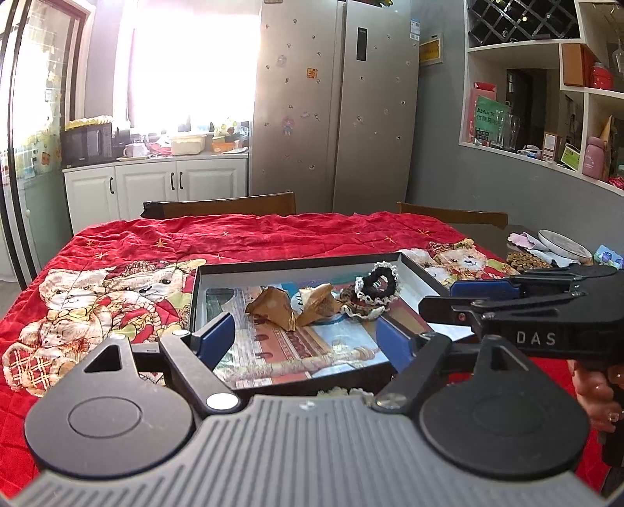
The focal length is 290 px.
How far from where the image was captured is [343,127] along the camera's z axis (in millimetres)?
1442

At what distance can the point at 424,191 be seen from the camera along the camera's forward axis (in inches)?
62.35

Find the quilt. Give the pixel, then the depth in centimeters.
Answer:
(254,236), 56.5 centimeters

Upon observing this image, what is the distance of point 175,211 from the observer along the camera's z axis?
790 mm

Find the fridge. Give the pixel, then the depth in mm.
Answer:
[335,109], 1397 mm

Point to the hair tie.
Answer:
(380,283)

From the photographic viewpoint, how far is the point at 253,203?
86.4 cm

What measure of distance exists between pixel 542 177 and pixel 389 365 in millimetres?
1078

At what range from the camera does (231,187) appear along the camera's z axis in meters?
1.787

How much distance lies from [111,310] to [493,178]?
139.7 centimetres

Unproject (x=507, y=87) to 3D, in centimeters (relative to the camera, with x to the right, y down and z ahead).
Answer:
(109.1, -87.6, 113.0)

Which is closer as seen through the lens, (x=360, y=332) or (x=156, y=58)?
(x=360, y=332)

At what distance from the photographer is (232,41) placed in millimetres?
1773

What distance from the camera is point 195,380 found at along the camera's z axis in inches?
2.68

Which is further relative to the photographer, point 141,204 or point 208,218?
point 141,204

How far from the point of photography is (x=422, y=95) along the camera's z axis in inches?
58.56

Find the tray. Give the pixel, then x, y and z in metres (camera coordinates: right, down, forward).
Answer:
(296, 266), at (-0.017, 0.027, 0.419)

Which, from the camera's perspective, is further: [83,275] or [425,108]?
[425,108]

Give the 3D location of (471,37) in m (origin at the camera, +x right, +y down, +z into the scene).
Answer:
(0.831, -1.072, 1.012)

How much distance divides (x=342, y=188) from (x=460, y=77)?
0.919 metres

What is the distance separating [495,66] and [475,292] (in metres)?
1.613
